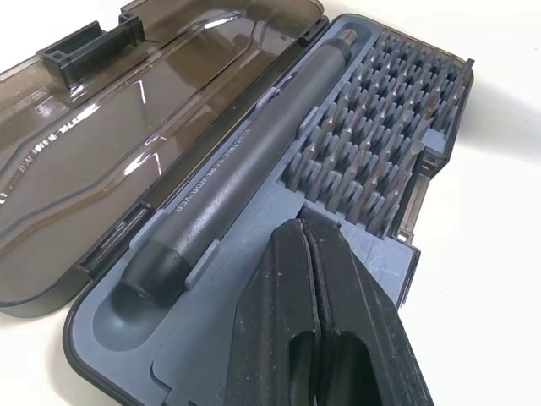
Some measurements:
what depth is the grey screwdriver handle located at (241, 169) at Estimated at 5.1 inches.
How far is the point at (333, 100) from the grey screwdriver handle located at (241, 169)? 3.0 inches or so.
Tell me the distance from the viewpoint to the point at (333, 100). It's roughly 6.9 inches from the lens.
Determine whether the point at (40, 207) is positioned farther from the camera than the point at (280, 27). no
